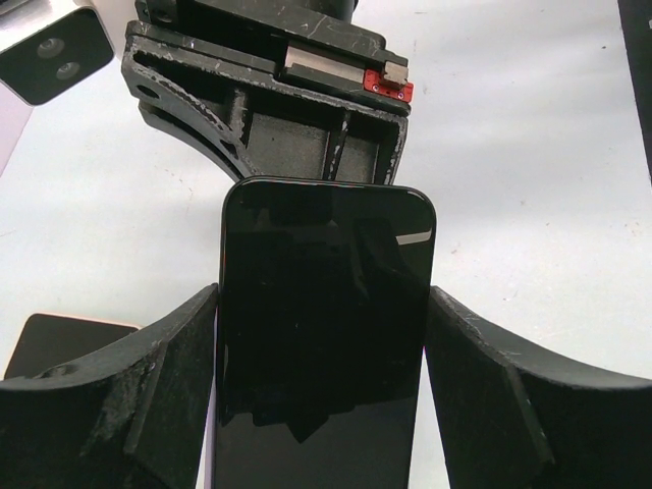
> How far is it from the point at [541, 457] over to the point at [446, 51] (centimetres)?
39.9 cm.
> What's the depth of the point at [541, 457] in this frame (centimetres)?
6.6 cm.
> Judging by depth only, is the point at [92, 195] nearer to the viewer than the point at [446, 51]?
No.
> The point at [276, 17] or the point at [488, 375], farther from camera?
The point at [276, 17].
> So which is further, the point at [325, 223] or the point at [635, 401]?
The point at [325, 223].
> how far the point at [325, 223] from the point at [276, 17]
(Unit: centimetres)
7.1 cm.
